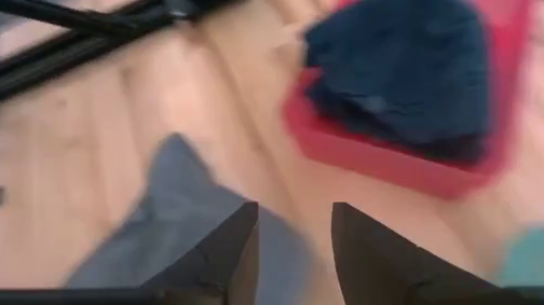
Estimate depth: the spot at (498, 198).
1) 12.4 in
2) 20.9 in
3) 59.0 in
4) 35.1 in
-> 1) 12.4 in
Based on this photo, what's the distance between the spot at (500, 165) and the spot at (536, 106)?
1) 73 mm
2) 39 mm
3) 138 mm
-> 3) 138 mm
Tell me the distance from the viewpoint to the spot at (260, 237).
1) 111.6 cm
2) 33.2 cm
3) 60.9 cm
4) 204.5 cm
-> 2) 33.2 cm
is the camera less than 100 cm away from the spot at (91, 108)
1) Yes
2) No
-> 1) Yes
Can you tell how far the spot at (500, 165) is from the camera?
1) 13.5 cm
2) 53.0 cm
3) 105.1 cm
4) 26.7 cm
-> 4) 26.7 cm
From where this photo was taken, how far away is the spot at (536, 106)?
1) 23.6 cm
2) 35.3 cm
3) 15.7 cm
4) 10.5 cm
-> 2) 35.3 cm
